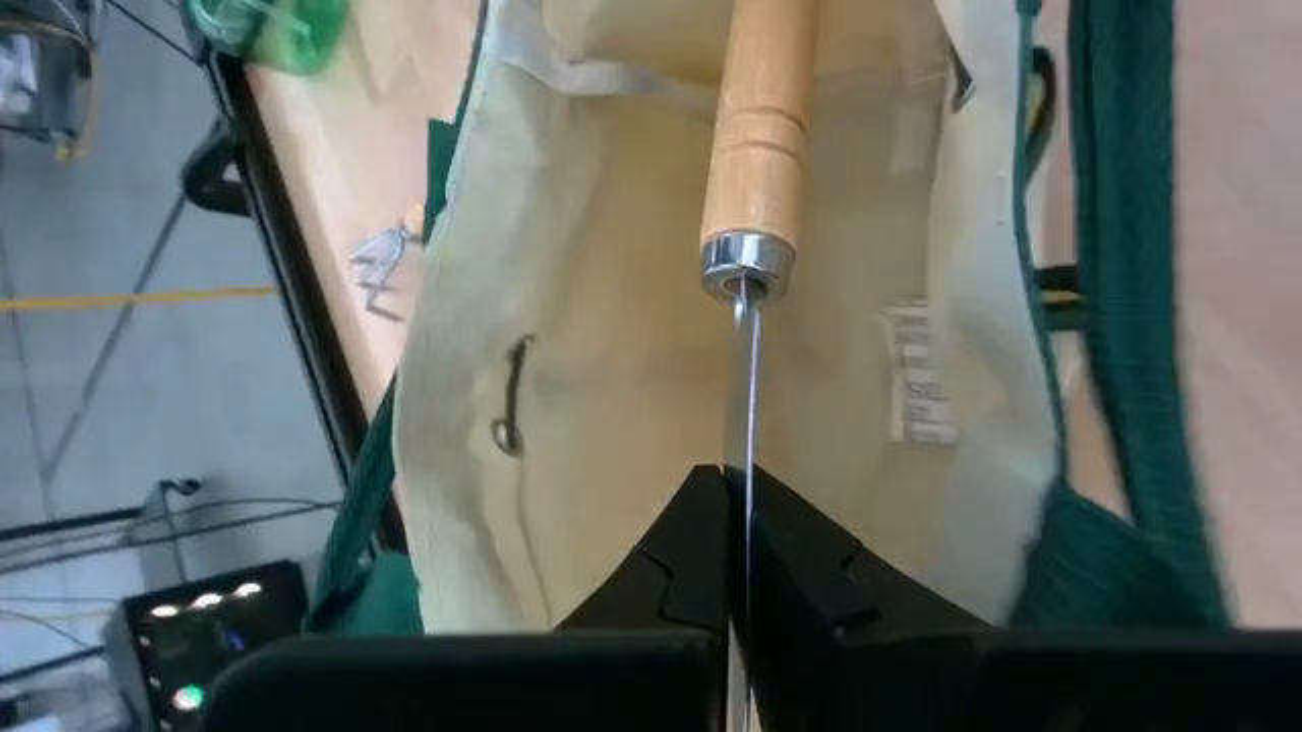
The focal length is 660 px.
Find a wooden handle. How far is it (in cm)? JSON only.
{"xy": [757, 163], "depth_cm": 10.4}
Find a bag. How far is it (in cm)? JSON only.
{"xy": [540, 358], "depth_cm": 17.6}
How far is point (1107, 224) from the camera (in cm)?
17.8
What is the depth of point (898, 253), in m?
0.22
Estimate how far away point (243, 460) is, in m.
2.42
